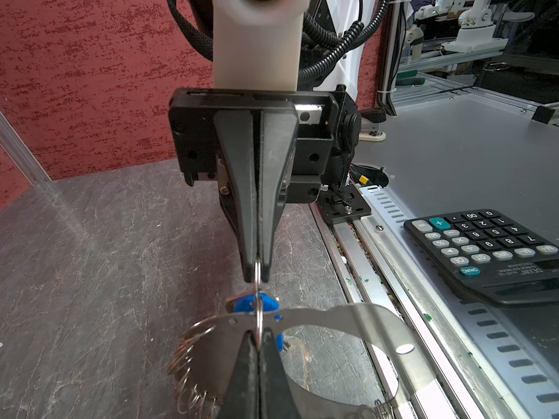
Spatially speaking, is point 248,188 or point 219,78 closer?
point 248,188

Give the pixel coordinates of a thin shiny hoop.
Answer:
[364,317]

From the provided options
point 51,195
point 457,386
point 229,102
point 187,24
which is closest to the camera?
point 229,102

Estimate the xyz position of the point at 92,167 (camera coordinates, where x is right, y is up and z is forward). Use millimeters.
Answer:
(-567, 119, 661)

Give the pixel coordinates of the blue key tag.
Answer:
(246, 304)

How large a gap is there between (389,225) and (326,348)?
0.193 m

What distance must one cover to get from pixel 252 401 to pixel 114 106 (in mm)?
741

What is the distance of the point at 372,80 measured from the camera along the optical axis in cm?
66.5

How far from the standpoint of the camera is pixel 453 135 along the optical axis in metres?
0.538

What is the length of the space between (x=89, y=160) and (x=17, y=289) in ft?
1.463

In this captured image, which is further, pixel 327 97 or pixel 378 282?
pixel 378 282

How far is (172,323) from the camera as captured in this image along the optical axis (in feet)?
0.875

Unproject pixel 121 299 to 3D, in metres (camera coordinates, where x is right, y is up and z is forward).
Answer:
(-0.212, -0.112, 0.297)

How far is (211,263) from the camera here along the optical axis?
0.330 metres

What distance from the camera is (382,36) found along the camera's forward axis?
2.006 feet

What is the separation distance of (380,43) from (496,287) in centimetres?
60.2

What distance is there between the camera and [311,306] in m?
0.272

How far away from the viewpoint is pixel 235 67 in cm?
13.1

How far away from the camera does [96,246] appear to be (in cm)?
38.0
